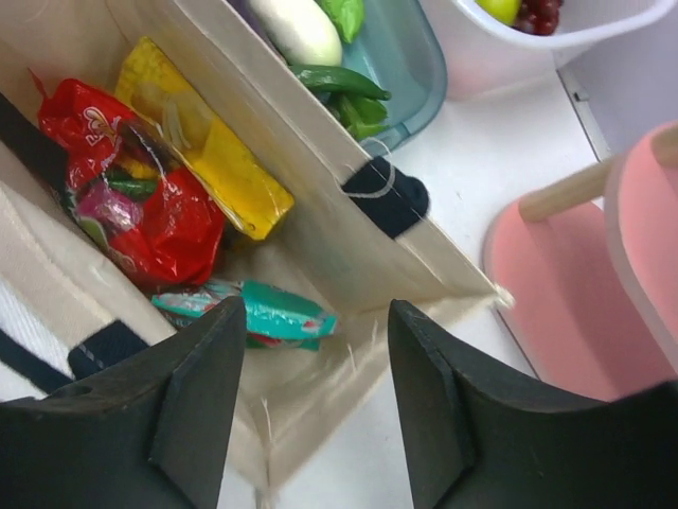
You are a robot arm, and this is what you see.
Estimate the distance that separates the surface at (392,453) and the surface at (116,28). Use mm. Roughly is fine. 431 millimetres
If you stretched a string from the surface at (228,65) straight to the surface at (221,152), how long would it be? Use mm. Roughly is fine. 89 millimetres
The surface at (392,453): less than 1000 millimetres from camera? yes
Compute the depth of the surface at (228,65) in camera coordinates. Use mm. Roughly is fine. 233 millimetres
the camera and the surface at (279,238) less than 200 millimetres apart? no
